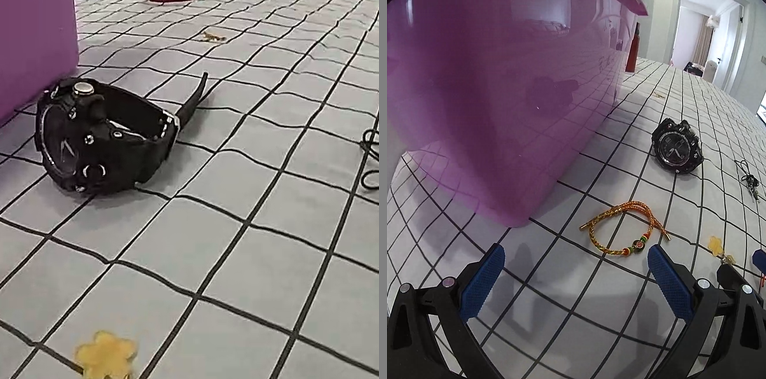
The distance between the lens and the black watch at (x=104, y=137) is 7.3 in.
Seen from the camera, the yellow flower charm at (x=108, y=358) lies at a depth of 5.4 in.
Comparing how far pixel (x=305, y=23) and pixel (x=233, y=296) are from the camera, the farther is pixel (x=305, y=23).
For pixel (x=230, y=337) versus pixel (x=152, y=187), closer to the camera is pixel (x=230, y=337).
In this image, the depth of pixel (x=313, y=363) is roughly 5.2 in.
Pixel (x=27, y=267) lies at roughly 6.8 in from the camera.
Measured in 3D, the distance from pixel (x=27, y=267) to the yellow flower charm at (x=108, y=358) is 2.4 in.
